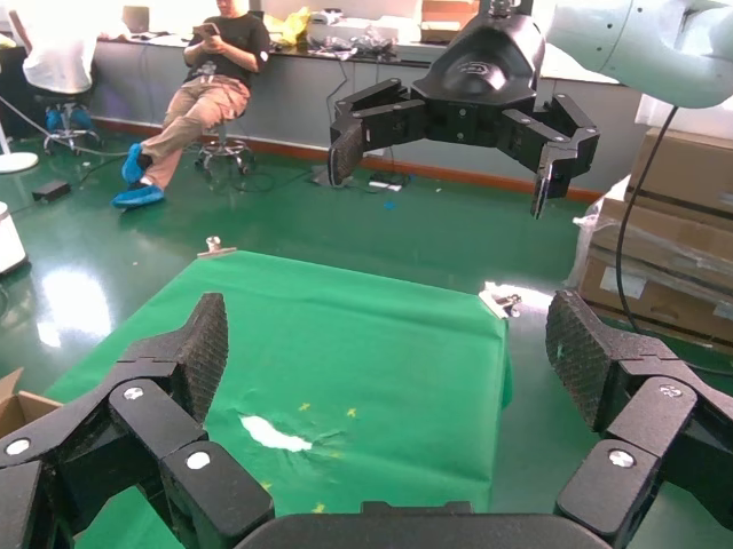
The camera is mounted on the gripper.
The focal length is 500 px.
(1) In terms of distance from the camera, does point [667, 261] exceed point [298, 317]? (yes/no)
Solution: Yes.
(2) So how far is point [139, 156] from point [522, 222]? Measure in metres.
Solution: 2.23 m.
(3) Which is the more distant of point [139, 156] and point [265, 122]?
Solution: Point [265, 122].
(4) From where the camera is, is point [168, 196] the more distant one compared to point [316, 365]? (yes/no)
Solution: Yes.
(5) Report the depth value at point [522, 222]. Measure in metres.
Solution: 2.77 m.
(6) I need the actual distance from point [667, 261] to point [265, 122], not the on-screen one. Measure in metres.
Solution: 2.69 m.
